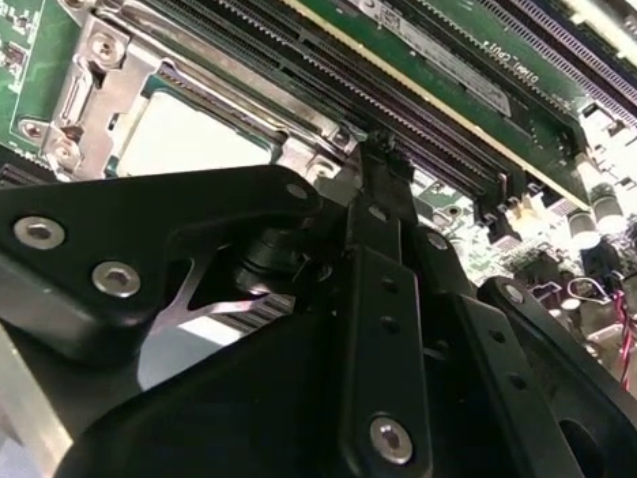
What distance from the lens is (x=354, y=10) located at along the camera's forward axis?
0.104 metres

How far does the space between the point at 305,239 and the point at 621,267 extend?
0.129m

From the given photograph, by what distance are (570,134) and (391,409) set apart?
101 mm

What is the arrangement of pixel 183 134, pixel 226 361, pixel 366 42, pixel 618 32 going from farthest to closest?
pixel 183 134 > pixel 366 42 > pixel 226 361 > pixel 618 32

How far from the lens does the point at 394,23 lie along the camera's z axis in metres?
0.111

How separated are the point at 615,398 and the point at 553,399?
0.010 m

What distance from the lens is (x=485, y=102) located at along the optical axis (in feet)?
0.386

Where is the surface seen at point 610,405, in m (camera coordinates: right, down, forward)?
(0.050, 0.029, 0.092)

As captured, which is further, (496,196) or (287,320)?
(496,196)

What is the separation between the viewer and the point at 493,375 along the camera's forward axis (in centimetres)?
8.1

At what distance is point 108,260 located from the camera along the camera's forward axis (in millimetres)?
75

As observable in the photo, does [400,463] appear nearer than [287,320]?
Yes

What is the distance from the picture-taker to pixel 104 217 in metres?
0.081

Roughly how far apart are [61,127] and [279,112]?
6.8 cm

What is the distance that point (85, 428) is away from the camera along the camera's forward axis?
0.218 feet

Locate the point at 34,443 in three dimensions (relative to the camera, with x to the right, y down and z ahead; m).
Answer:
(-0.036, 0.026, 0.071)

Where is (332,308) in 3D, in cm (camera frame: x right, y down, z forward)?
(0.2, 1.2, 9.2)

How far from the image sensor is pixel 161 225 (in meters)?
0.085

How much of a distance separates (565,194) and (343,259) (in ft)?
0.186

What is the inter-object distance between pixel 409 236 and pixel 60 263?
7.5cm

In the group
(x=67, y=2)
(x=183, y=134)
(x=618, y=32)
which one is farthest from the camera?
(x=183, y=134)

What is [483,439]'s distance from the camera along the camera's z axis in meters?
0.076

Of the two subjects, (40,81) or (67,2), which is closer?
(67,2)
